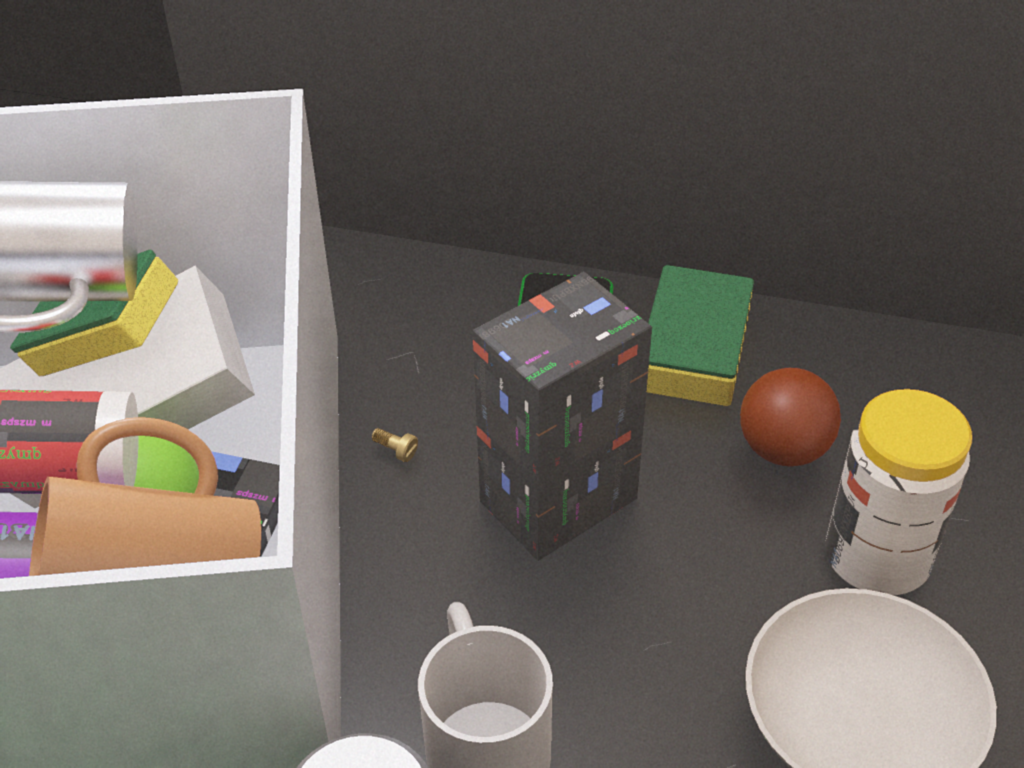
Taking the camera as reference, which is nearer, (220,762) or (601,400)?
(220,762)

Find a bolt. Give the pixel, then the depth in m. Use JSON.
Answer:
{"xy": [397, 443], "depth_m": 0.927}

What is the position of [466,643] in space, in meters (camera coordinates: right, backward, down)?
(-0.025, -0.748, 0.144)

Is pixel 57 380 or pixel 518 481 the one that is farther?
pixel 57 380

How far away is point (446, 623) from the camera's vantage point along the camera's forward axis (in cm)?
84.0

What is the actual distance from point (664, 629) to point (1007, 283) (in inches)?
25.02

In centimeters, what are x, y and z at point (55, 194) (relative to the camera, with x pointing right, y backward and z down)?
(-26.9, -79.6, -11.2)

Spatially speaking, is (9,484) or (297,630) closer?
(297,630)

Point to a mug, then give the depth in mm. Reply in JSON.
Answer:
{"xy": [139, 515], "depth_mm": 671}

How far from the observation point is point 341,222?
1.44 meters

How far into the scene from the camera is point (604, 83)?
4.067 feet

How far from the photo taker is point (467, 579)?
2.832 feet

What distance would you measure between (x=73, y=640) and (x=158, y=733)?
9.0 centimetres

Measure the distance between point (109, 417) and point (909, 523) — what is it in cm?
46.4

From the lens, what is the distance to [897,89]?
1169 mm

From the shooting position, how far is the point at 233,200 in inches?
35.94

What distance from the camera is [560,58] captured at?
4.044ft

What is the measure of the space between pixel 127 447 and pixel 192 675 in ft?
0.55

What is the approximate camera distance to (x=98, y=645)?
0.63 meters
